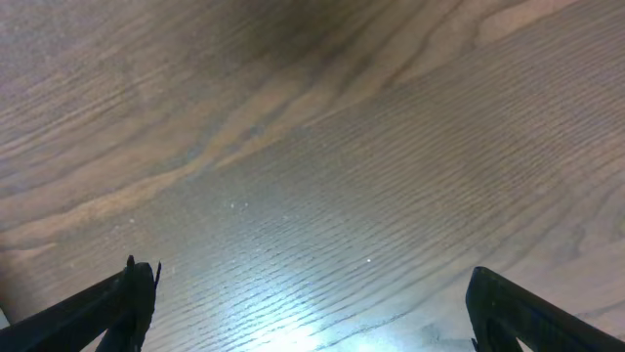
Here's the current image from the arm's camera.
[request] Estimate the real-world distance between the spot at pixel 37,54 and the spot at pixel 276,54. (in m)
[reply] Approximately 0.186 m
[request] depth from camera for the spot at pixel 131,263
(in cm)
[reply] Approximately 25.0 cm
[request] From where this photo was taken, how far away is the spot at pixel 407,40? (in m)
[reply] Approximately 0.238 m
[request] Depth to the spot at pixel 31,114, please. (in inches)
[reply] Approximately 9.7 in
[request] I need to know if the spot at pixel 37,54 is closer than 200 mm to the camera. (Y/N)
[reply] N
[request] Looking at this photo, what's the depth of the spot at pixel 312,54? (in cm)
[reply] Approximately 24.0 cm
